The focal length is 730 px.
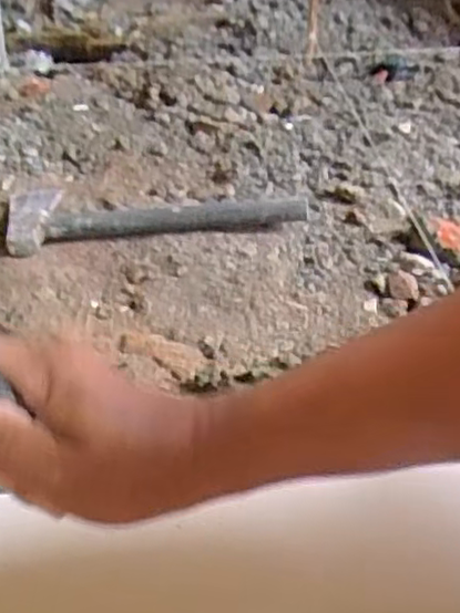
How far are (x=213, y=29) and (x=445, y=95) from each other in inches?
12.42

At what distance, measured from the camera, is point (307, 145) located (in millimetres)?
804

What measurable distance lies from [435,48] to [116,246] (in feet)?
1.75

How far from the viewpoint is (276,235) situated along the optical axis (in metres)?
0.68

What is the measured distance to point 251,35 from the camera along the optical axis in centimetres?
97.5

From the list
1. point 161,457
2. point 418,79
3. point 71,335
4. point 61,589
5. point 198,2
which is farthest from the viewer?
point 198,2

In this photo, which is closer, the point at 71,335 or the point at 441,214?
the point at 71,335

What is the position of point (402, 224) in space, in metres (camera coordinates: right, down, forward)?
(0.163, -0.079, 0.712)

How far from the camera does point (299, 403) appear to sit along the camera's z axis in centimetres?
29.9

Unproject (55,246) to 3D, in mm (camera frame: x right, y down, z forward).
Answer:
(-162, -56, 666)

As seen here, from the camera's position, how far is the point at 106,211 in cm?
69.8

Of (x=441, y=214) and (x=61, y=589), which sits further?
(x=441, y=214)

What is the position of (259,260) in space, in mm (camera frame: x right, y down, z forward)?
(26, -41, 661)

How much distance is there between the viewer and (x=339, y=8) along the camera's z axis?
1027mm

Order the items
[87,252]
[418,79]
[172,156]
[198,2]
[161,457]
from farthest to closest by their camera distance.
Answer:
[198,2]
[418,79]
[172,156]
[87,252]
[161,457]

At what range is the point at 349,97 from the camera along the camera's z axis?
0.88m

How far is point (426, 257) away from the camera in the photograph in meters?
0.67

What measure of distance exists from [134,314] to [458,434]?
1.237ft

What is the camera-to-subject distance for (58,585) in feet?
1.37

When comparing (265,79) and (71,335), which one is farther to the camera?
(265,79)

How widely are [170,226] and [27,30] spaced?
480 millimetres

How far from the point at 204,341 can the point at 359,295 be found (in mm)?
146

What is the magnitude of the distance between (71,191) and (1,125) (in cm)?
15.5
